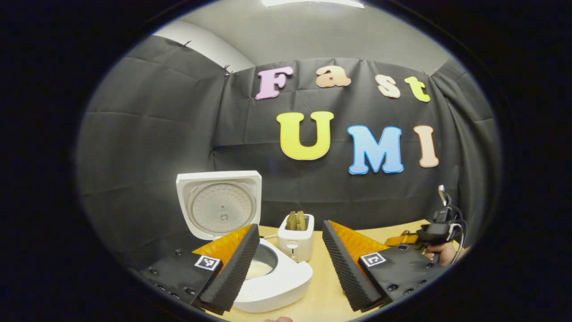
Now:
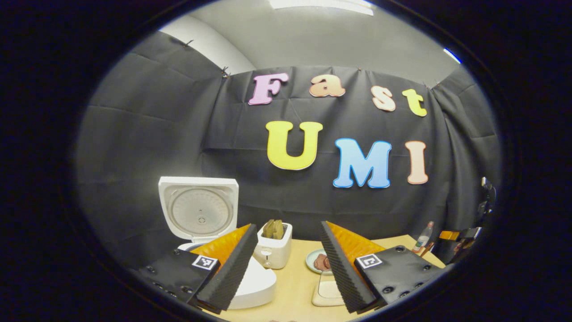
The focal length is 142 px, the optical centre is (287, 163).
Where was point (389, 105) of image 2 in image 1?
[394, 92]
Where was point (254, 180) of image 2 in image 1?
[269, 174]
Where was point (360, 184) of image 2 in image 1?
[375, 170]
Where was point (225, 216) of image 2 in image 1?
[248, 211]
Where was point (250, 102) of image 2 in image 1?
[257, 96]
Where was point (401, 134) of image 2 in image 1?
[409, 119]
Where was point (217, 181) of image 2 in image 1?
[238, 173]
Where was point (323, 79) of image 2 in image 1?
[328, 70]
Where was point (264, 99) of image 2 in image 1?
[271, 92]
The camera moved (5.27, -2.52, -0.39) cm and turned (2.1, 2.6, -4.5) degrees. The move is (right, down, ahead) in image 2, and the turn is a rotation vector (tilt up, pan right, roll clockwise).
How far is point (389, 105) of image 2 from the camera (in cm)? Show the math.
Match in image 1: (394, 92)
Lens distortion: too large to triangulate
Estimated depth: about 71.0 cm
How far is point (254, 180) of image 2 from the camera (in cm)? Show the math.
Match in image 1: (269, 174)
Lens distortion: small
With the camera's turn undone = (269, 174) rotated by (-2.1, -2.6, 4.5) degrees = (261, 178)
Parallax in x = 261 - 254 = 7 px, too small to triangulate
Estimated depth: about 90.0 cm
